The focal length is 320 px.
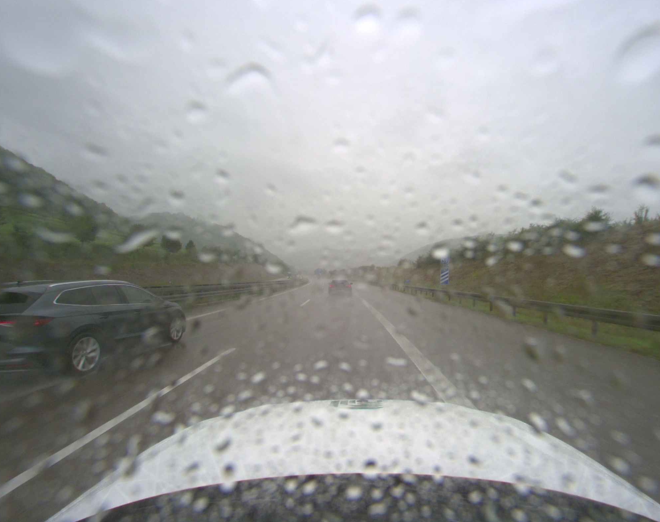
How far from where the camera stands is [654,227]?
1610cm

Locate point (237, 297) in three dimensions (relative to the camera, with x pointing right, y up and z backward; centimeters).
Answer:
(-790, -315, -2829)

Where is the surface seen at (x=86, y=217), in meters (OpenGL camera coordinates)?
(-37.61, 6.48, -53.41)

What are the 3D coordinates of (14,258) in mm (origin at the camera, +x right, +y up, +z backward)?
(-35414, 143, -38975)

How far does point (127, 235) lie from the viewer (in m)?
66.1

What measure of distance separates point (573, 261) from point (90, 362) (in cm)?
2235

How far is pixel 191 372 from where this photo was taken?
5499mm

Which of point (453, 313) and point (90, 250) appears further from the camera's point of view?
point (90, 250)

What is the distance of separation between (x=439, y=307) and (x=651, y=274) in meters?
13.7

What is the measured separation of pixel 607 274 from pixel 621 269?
1.75ft

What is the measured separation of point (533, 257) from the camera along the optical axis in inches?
942

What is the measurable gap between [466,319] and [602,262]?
9.77 m

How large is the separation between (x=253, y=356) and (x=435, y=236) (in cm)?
2102

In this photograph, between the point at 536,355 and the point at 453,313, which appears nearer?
the point at 536,355

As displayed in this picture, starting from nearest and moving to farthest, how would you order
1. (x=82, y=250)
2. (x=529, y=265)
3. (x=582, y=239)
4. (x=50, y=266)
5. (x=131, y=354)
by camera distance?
(x=131, y=354)
(x=582, y=239)
(x=529, y=265)
(x=50, y=266)
(x=82, y=250)

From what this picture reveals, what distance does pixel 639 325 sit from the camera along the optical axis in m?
6.16

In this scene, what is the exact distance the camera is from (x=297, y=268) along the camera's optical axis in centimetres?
7835

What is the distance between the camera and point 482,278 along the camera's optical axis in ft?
88.3

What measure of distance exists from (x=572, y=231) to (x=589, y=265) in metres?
6.76

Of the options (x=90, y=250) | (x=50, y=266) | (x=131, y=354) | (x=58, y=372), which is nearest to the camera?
(x=58, y=372)

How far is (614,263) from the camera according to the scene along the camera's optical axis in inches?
570

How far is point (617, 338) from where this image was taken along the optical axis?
7661 mm

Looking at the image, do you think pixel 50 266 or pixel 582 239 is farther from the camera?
pixel 50 266
